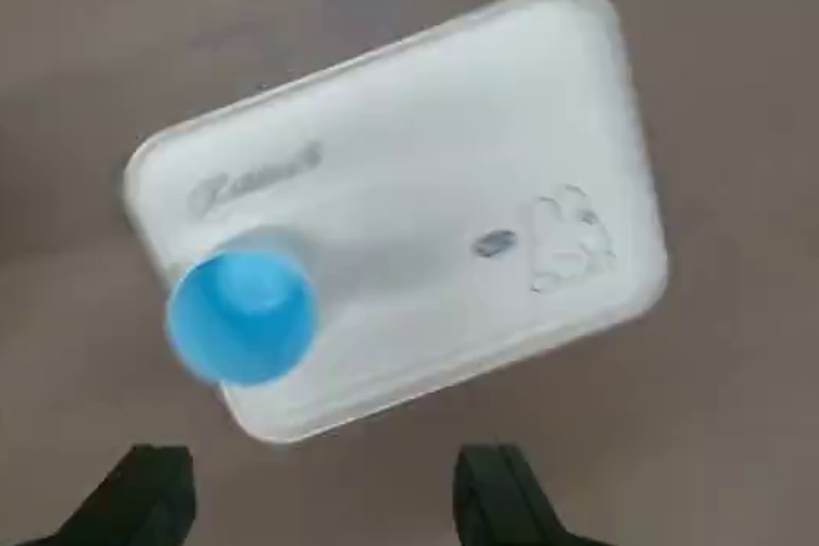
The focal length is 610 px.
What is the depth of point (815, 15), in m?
0.378
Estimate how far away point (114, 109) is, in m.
0.359
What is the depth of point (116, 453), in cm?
42.1
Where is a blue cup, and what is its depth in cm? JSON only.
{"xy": [244, 314], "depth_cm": 38.5}
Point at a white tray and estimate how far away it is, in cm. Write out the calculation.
Pixel: (396, 214)
Opposite edges: (350, 60), (467, 379)
Size in the image = √((467 − 350)² + (379 − 60)²) = 340 px
Actual size ≈ 22.5 cm
Distance from the camera = focal length × actual size / size in the image = 610 × 22.5 / 340 = 40.4 cm
